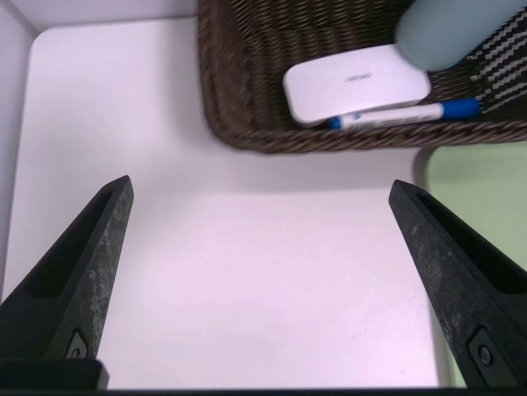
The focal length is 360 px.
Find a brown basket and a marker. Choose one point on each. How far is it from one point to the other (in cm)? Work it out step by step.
Brown basket: pixel (262, 34), depth ≈ 38.8 cm
Marker: pixel (464, 108), depth ≈ 33.0 cm
Difference across the image ≈ 20.9 cm
Depth difference = 38.8 - 33.0 = 5.8 cm
Total distance = sqrt(difference across the image^2 + depth difference^2) = sqrt(20.9^2 + 5.8^2) = 21.7 cm
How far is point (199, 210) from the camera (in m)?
0.364
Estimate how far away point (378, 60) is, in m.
0.333
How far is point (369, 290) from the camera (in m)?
0.334
